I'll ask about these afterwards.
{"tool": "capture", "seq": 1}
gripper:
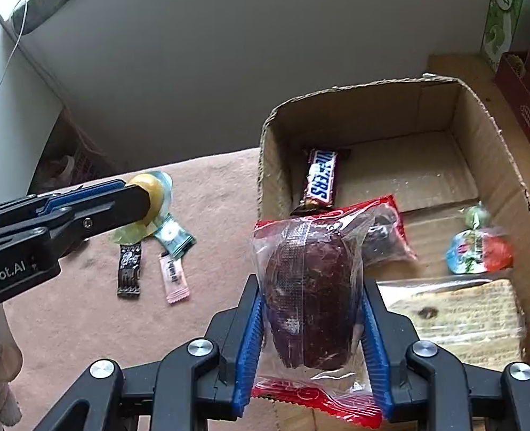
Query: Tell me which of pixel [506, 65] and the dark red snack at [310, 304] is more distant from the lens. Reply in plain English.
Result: My answer is pixel [506, 65].
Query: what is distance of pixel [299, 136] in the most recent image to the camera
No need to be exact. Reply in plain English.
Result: 28 centimetres, roughly.
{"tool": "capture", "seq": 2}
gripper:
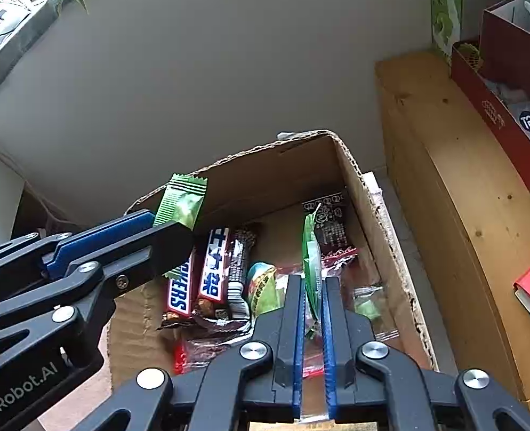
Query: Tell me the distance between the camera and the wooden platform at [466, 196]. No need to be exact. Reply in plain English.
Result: It's 44 centimetres away.
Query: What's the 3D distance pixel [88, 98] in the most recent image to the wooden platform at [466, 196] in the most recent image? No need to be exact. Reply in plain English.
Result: It's about 75 centimetres.
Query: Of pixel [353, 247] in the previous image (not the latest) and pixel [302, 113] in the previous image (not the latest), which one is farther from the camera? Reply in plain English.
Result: Pixel [302, 113] in the previous image (not the latest) is further away.
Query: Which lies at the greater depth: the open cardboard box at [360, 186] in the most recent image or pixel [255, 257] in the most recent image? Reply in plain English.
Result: Looks like pixel [255, 257] in the most recent image.
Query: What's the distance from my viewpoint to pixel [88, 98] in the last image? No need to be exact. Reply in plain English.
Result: Pixel [88, 98] in the last image sits about 60 centimetres away.
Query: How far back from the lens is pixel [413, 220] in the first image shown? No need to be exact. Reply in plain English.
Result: That's 24 centimetres.
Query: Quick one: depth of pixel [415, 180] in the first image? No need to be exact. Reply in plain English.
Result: That's 25 centimetres.
